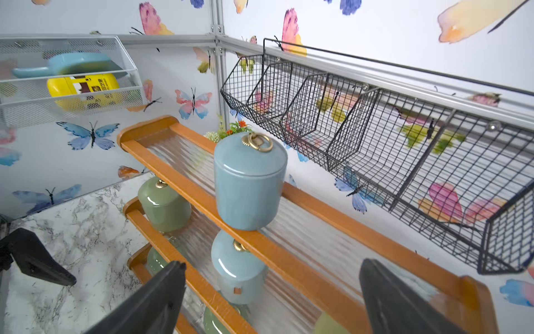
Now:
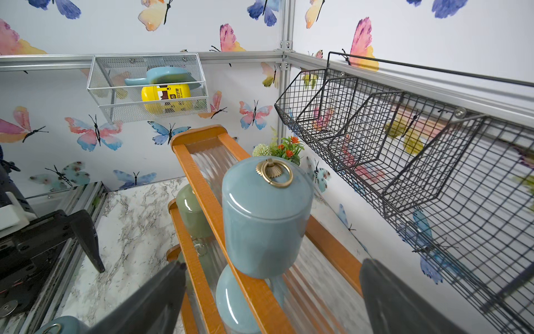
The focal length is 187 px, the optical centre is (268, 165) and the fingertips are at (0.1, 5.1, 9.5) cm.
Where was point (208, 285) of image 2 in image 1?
[193, 268]
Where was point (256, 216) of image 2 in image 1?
[250, 175]
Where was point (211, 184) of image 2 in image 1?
[181, 171]
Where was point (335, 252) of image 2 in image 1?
[303, 198]
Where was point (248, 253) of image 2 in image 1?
[244, 210]
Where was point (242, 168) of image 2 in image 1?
[229, 142]
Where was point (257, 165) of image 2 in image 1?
[242, 138]
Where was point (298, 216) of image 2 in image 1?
[281, 170]
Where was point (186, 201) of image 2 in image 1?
[149, 198]
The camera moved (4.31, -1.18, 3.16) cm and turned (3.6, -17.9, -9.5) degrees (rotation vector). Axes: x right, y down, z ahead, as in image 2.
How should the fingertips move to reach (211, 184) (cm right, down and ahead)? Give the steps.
Match in image 1: (181, 171)
Lens distortion: small
Corrected for the turn = (181, 171) rotated by (-3.6, 17.9, 9.5) degrees = (244, 173)
Parallax in x = 244 − 211 = 33 px
Pixels from centre = 244 − 268 = -24 px
Depth = (focal length × move right − pixels from centre × move ahead) ÷ parallax = (187 × 4.31 − (-24) × 3.16) ÷ 33 = (805.97 − (-75.84)) ÷ 33 = 881.81 ÷ 33 = 26.7 cm
Right of the camera ≈ -8.1 cm
Down from the camera ≈ 2.4 cm
Offset = (right, down, depth) − fingertips = (-8.1, 2.4, 26.7) − (0.1, 5.1, 9.5) = (-8.2, -2.7, 17.2) cm
Is that point where the fingertips would close? no
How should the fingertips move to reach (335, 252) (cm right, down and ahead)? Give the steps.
Match in image 1: (303, 198)
Lens distortion: small
Corrected for the turn = (303, 198) rotated by (-3.6, 17.9, 9.5) degrees = (362, 226)
Parallax in x = 362 − 335 = 27 px
Pixels from centre = 362 − 268 = 94 px
Depth = (focal length × move right − pixels from centre × move ahead) ÷ parallax = (187 × 4.31 − 94 × 3.16) ÷ 27 = (805.97 − 297.04) ÷ 27 = 508.93 ÷ 27 = 18.8 cm
Right of the camera ≈ 6.8 cm
Down from the camera ≈ 8.1 cm
Offset = (right, down, depth) − fingertips = (6.8, 8.1, 18.8) − (0.1, 5.1, 9.5) = (6.7, 3.0, 9.3) cm
Is that point where the fingertips would close? no
